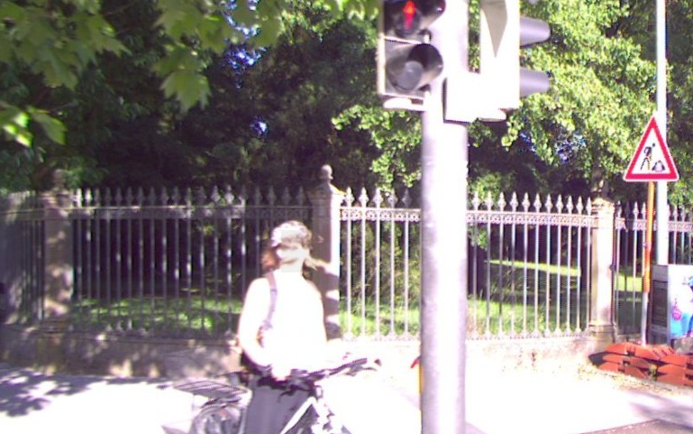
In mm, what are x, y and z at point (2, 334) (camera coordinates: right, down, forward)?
(-4601, 1566, 13023)

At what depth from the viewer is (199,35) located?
4.58 metres

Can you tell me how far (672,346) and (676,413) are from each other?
6.62 ft

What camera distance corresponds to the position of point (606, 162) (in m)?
13.3

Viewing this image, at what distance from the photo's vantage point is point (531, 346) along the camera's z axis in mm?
10373

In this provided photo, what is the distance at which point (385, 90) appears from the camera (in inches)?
174

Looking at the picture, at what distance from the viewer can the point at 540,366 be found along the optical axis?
10.4m

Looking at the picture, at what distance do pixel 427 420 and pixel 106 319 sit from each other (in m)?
4.86

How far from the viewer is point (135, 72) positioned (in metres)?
21.1

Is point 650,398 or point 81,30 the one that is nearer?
point 81,30

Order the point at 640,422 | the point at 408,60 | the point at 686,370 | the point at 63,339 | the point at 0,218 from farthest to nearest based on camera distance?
1. the point at 0,218
2. the point at 63,339
3. the point at 686,370
4. the point at 640,422
5. the point at 408,60

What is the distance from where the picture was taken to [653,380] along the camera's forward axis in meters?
9.61

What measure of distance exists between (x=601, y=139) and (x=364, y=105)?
4657 millimetres

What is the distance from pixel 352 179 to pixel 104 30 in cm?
2213

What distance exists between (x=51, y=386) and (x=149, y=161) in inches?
865

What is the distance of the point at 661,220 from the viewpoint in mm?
11080

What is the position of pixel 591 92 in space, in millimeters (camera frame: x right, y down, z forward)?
(3386, -1651, 12068)

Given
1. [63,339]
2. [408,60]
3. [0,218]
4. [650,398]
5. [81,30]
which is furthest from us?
[0,218]

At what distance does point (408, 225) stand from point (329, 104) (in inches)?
583

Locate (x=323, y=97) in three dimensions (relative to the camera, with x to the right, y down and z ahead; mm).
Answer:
(-517, -3091, 25012)

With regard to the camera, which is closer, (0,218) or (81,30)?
(81,30)

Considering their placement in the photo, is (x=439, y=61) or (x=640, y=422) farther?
(x=640, y=422)

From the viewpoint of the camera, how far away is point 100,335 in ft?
36.5
